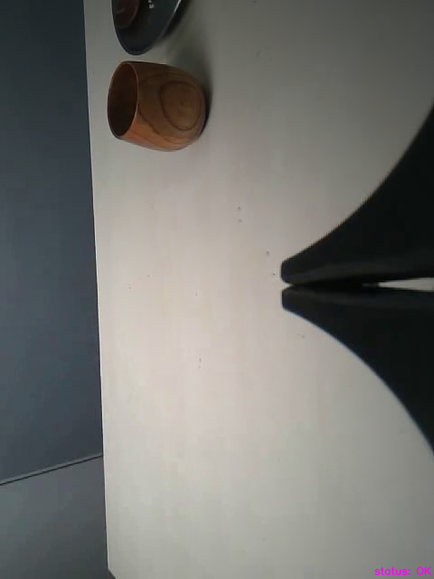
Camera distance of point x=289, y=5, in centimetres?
About 33.8cm from the camera.
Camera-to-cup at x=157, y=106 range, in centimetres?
It's about 38.7cm away.
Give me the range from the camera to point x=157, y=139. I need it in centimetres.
Point x=157, y=139 sits about 41.0cm away.
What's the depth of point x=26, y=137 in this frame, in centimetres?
Looks like 82.5cm.
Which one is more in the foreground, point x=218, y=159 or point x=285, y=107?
It looks like point x=285, y=107 is nearer.
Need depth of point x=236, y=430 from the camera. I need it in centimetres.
41.0cm.
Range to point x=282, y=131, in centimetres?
34.9cm, roughly.
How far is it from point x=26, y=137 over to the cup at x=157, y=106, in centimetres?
~53.3cm
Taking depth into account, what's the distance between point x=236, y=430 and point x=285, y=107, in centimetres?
I get 27.8cm.
